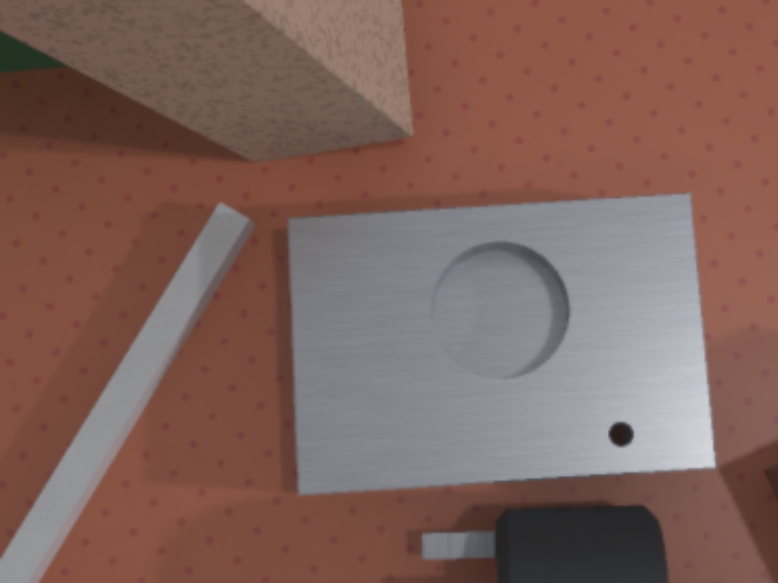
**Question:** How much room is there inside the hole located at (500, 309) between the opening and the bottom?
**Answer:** about 11 mm

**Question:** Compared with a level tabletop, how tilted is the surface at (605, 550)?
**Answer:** about 30 degrees

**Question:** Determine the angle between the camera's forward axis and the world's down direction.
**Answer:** about 10 degrees

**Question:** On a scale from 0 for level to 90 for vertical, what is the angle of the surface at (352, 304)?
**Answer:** about 0 degrees

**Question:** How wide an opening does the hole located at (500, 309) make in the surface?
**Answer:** about 35 mm

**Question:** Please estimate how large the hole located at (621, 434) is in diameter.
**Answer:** about 6 mm

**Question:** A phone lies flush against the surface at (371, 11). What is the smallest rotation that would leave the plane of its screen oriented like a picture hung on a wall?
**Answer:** about 14 degrees

